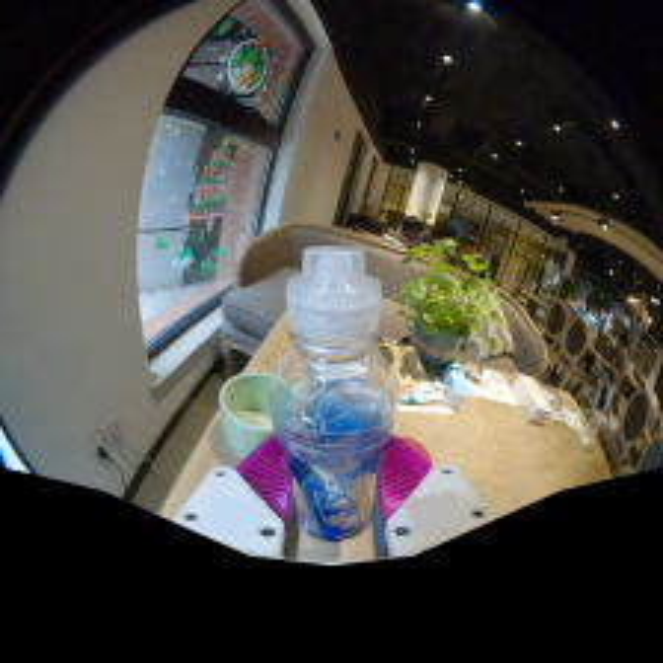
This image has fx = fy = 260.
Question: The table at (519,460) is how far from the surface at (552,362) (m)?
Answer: Approximately 3.19 m.

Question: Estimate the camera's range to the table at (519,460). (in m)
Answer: Approximately 0.38 m.

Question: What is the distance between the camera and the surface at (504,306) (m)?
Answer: Approximately 1.44 m.

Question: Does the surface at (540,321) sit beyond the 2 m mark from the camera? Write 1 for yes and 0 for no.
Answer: 1

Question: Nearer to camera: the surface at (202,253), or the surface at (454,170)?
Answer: The surface at (202,253).

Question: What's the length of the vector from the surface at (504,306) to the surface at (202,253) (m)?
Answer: Approximately 1.85 m.

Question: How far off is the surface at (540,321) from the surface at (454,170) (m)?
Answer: Approximately 3.40 m.

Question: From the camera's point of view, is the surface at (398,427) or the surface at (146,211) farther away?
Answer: The surface at (146,211).

